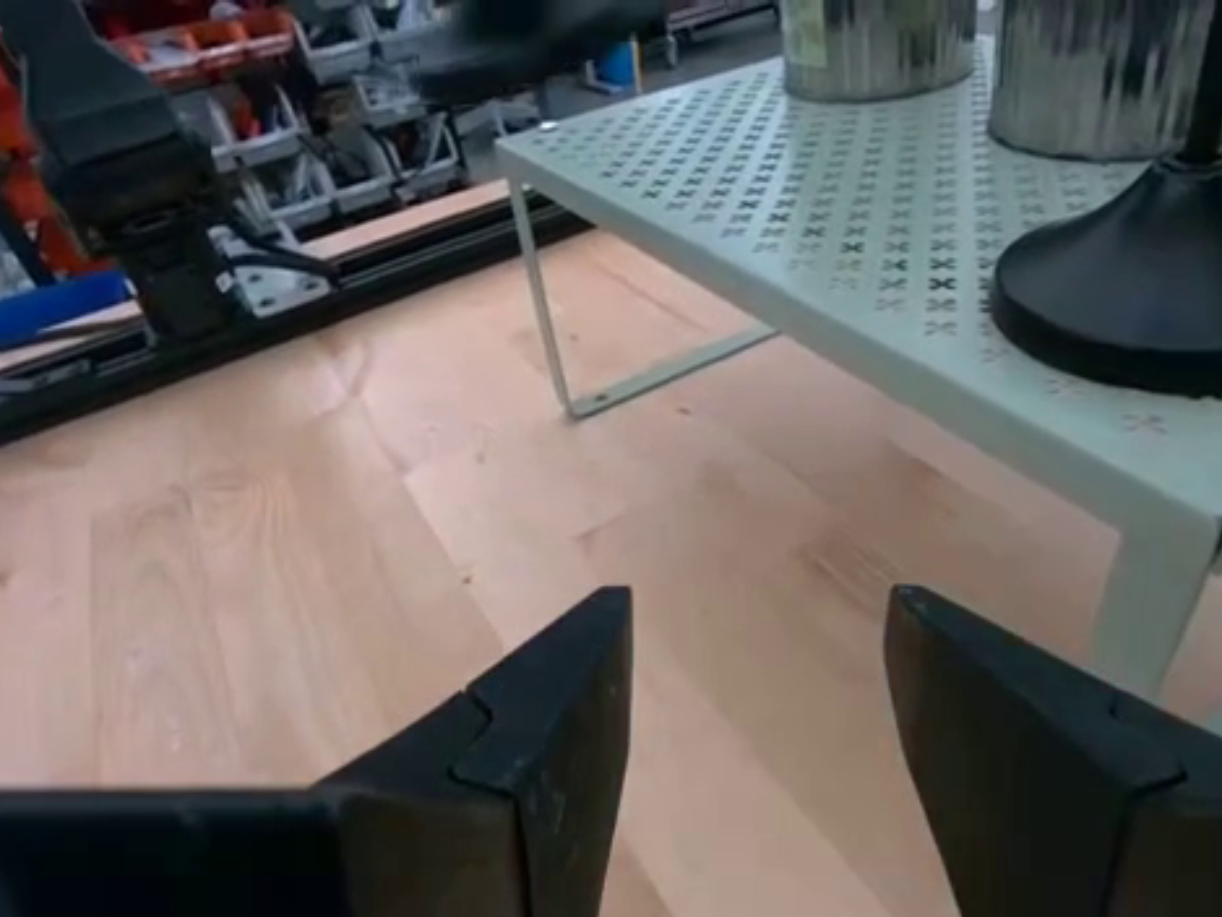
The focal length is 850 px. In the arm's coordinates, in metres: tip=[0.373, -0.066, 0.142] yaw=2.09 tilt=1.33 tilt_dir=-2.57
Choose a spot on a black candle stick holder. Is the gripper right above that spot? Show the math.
Black candle stick holder: pixel (1171, 295)
Where the gripper would land: below the image
Offset right in the image: about 0.078 m
Offset up in the image: about 0.060 m
Image right, in the arm's axes = (cos(yaw), sin(yaw)) = (cos(2.09), sin(2.09)) = (-0.496, 0.868)
Image up, in the arm's axes = (-sin(yaw), cos(yaw)) = (-0.868, -0.496)
Move = offset right * image right + offset up * image up = 0.078 * (-0.496, 0.868) + 0.060 * (-0.868, -0.496) = (-0.091, 0.038) m
New position = tip + move = (0.373, -0.066) + (-0.091, 0.038) = (0.282, -0.028) m
Distance to move = sqrt((-0.091)^2 + 0.038^2) = 0.099 m
Lined up (within 0.02 m)? 0.099 >= 0.02, so no
